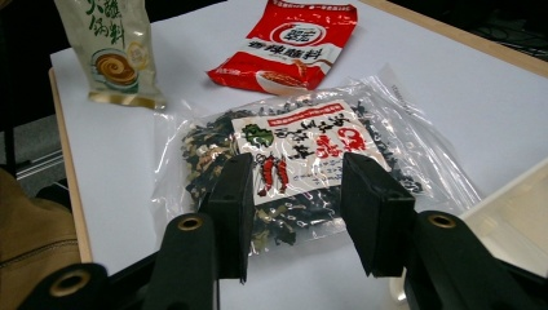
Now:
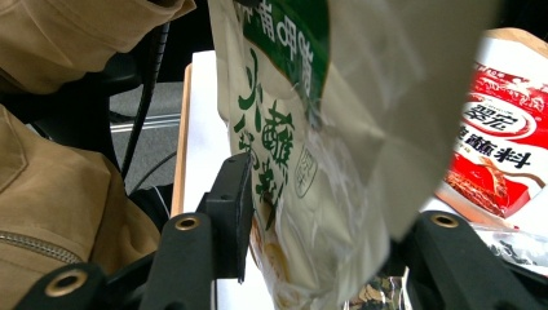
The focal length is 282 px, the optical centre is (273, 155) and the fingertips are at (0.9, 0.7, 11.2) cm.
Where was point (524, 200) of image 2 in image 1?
[320, 76]
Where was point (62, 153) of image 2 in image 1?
out of view
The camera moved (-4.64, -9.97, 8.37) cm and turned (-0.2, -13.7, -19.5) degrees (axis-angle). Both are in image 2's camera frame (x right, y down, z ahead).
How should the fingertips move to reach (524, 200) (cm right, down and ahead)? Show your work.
Same point in image 1: (320, 76)
Lens distortion: small
Without the rotation = (320, 76) rotated by (0.2, 13.7, 19.5) degrees = (419, 102)
Parallax in x = 419 - 524 = -105 px
Pixels from centre = 419 - 273 = 146 px
Depth = (focal length · move right - pixels from centre · move ahead) / parallax = (282 · (-4.64) - 146 · 8.37) / (-105) = (-1308.48 - 1222.02) / (-105) = -2530.5 / (-105) = 24.1 cm
Right of the camera ≈ 21.6 cm
Down from the camera ≈ 4.0 cm
Offset = (right, down, depth) - fingertips = (21.6, 4.0, 24.1) - (0.9, 0.7, 11.2) = (20.7, 3.3, 12.9) cm
If I closed now, would that point be between the fingertips? no
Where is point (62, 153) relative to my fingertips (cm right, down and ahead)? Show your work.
Same point in image 1: out of view, so can't triangulate
Estimated depth ≈ 23.4 cm
Right of the camera ≈ -17.7 cm
Down from the camera ≈ -0.2 cm
Offset = (right, down, depth) - fingertips = (-17.7, -0.2, 23.4) - (0.9, 0.7, 11.2) = (-18.6, -0.9, 12.2) cm
If I closed now, would that point be between the fingertips? no
